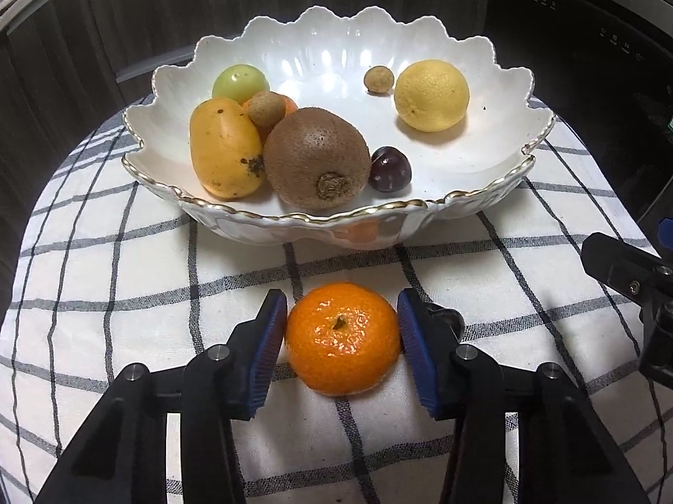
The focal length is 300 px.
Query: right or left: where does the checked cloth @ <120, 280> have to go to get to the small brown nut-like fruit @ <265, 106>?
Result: Right.
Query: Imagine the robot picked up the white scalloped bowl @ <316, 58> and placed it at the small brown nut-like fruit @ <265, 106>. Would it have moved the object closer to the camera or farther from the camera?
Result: Closer.
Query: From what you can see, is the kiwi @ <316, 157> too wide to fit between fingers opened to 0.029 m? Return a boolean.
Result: True
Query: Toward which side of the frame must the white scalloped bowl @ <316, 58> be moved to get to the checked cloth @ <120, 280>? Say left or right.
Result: Left.
